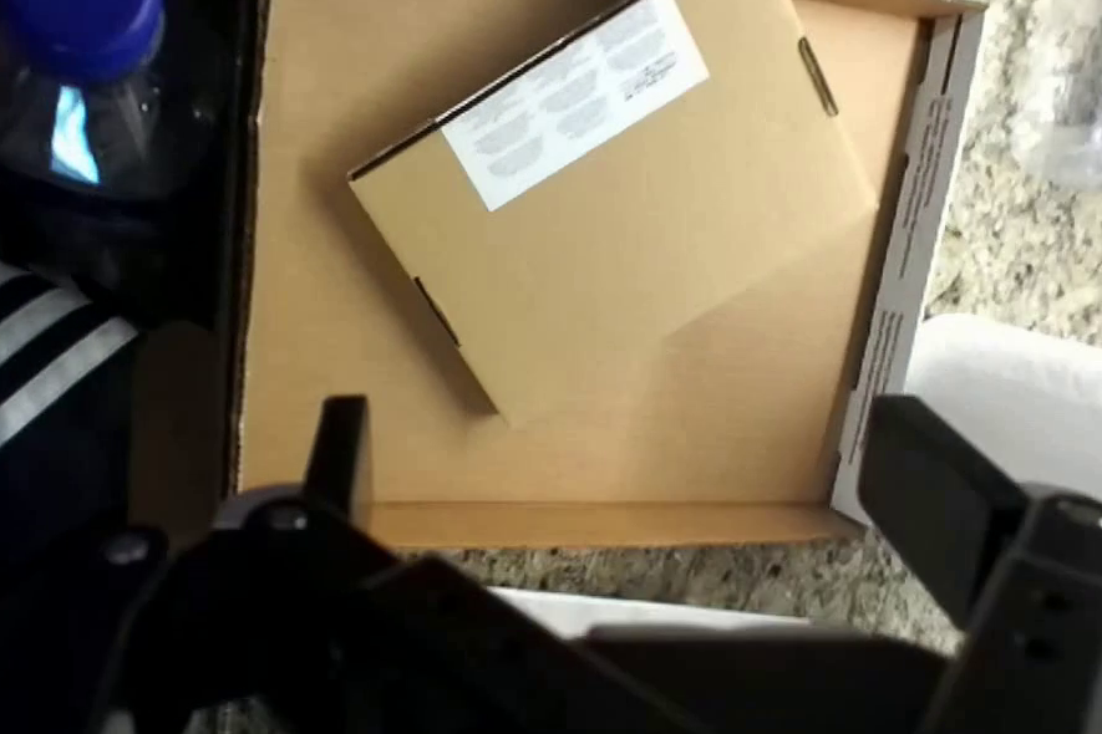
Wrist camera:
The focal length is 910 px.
1. What is the distance between the camera and the smaller box? Tell me briefly.
The depth is 46.8 centimetres.
2. Depth reading at the table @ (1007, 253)? Tell me briefly.
It's about 61.0 centimetres away.
3. Would you mind estimating how wide the smaller box is? Tell me briefly.
I'd say 22.0 centimetres.
